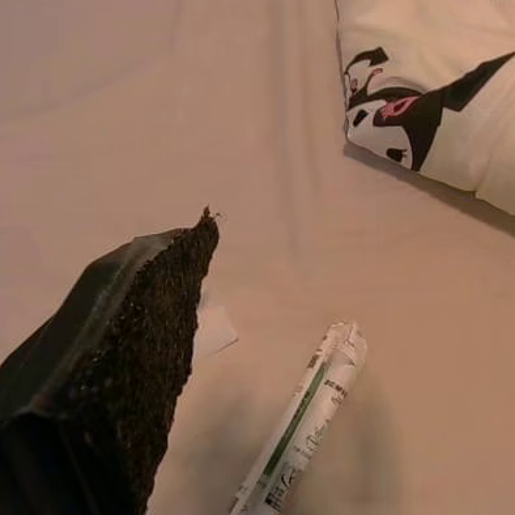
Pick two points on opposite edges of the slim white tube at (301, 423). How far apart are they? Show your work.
Real size ≈ 2.5 cm
Edges: (284, 414), (320, 434)
Size in the image = √((320 - 284)² + (434 - 414)²) = 41 px
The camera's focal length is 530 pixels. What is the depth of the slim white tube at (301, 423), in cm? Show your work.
Distance from the camera = focal length × real size / size in the image = 530 × 2.5 / 41 = 32.3 cm
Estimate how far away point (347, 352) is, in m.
0.335
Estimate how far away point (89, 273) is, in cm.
7.8
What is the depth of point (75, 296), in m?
0.072
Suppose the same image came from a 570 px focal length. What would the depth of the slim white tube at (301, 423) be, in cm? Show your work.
Distance from the camera = focal length × real size / size in the image = 570 × 2.5 / 41 = 34.8 cm
